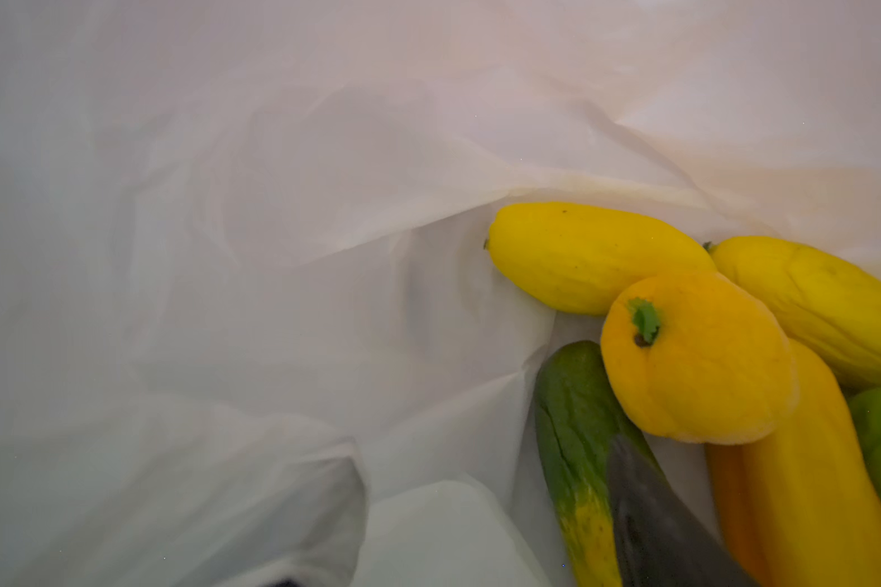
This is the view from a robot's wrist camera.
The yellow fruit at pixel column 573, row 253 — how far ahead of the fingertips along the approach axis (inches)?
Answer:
4.1
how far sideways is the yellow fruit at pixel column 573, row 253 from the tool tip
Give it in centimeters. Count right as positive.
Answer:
4.8
